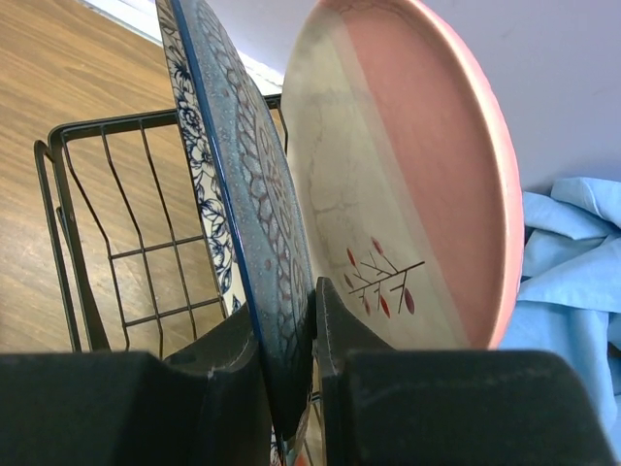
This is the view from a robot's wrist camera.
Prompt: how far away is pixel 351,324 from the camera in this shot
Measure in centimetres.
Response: 9.4 centimetres

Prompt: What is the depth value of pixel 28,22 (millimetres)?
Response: 370 millimetres

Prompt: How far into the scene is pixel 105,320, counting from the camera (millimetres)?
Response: 328 millimetres

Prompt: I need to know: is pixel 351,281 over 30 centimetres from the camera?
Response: no

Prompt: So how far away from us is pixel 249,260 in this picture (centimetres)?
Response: 8.4 centimetres

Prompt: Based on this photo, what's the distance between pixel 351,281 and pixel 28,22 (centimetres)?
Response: 40.6 centimetres

